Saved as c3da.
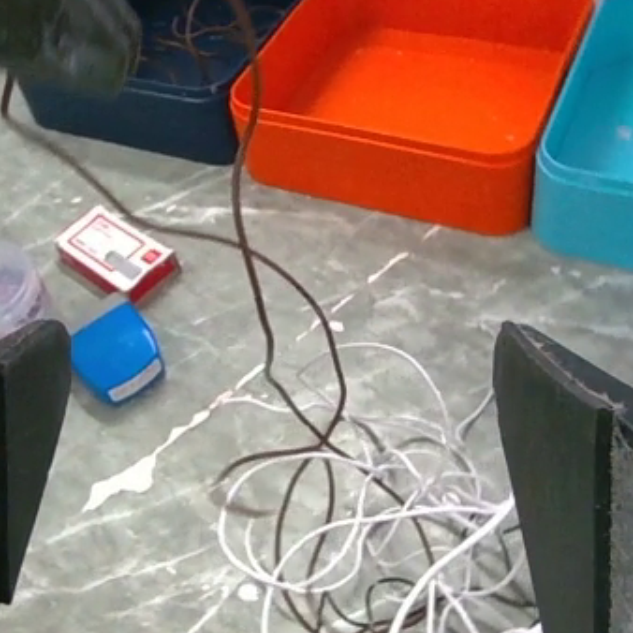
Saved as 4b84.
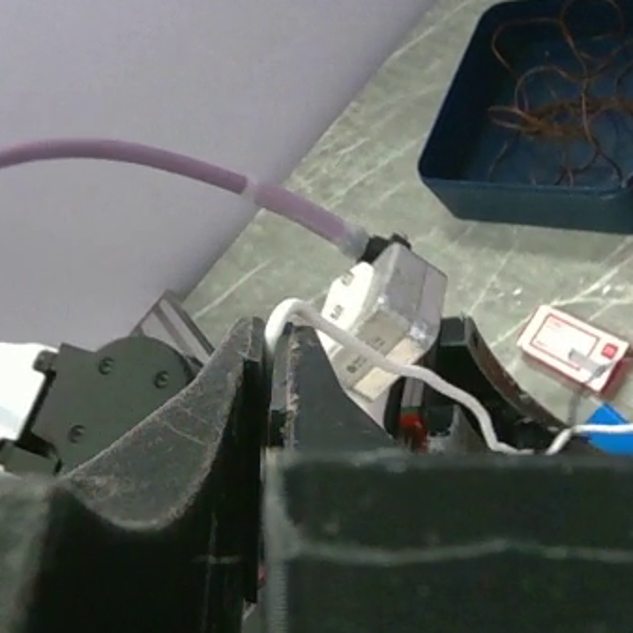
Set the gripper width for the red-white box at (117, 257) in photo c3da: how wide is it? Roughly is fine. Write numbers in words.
four centimetres
